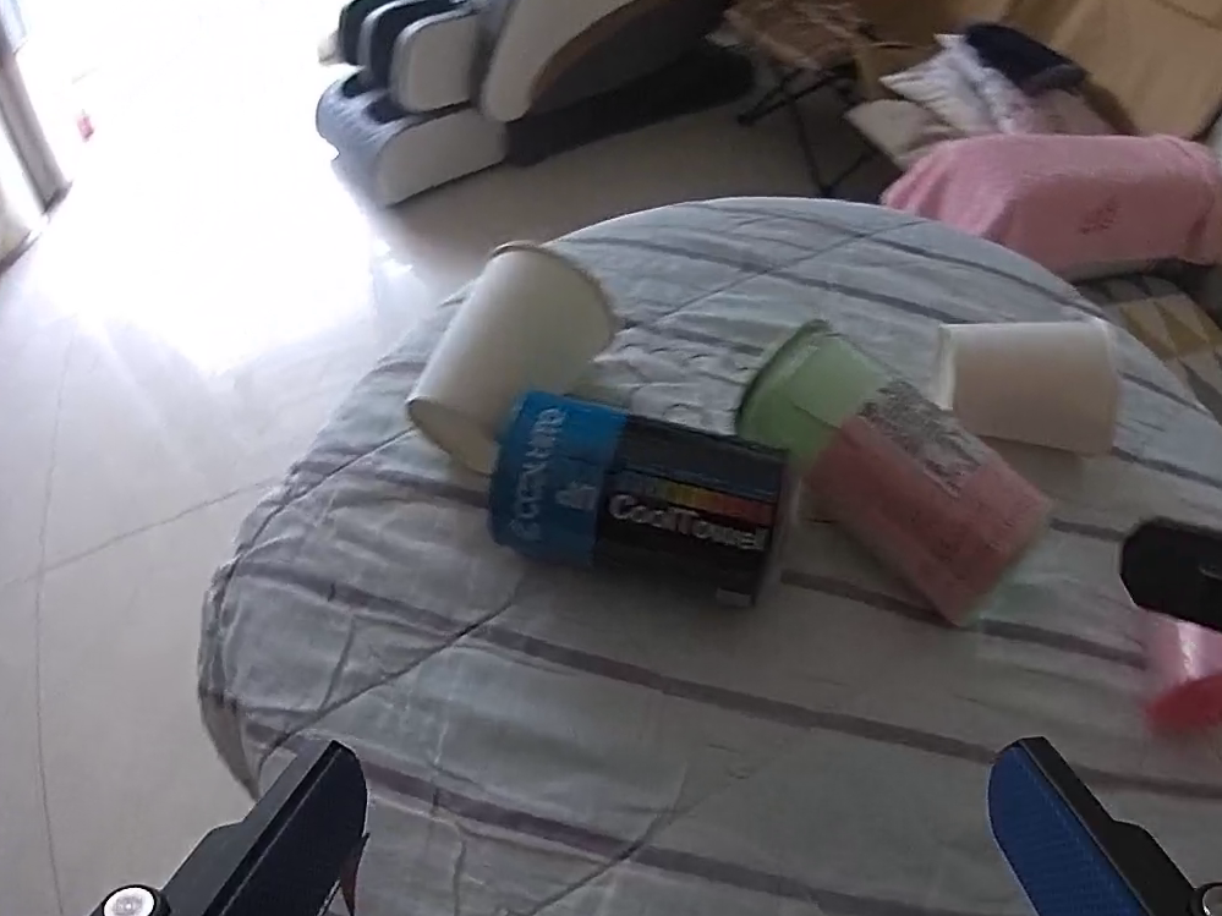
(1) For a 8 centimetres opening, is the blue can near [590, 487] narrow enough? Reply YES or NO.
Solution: YES
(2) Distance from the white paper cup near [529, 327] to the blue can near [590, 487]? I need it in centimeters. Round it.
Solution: About 9 centimetres
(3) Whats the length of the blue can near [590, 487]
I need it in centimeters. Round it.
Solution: About 11 centimetres
